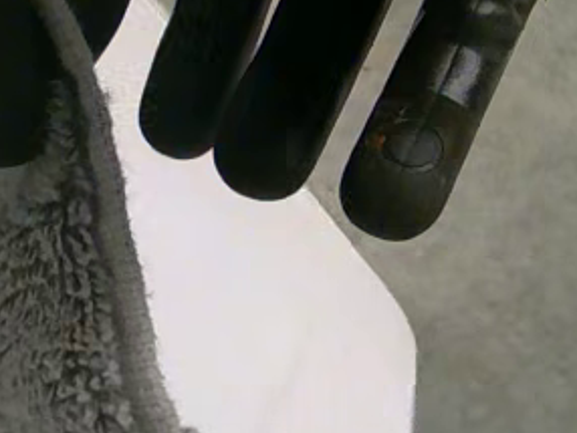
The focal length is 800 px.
Q: i need the depth for the spot at pixel x=414, y=291
[mm] Format: JSON
A: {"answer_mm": 769}
Q: Any idea how far the spot at pixel x=467, y=218 is from the spot at pixel x=382, y=311, in mm? Format: JSON
A: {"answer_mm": 111}
Q: distance from camera to the spot at pixel x=426, y=284, in mm? Format: JSON
A: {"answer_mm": 766}
Q: How far from the camera would you say the spot at pixel x=559, y=51 is, in mm? Format: JSON
A: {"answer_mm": 678}
Q: Give me the range from the camera to the spot at pixel x=388, y=375. [mm] Format: JSON
A: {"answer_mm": 679}
Q: The spot at pixel x=386, y=307 is how far from the camera, in mm? Format: JSON
A: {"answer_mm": 747}
Q: What's the distance to the spot at pixel x=382, y=311 from the camera position, in mm? Format: JSON
A: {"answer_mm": 733}
Q: The spot at pixel x=426, y=284 to the spot at pixel x=559, y=51, how far, in mm? Format: JSON
A: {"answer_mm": 232}
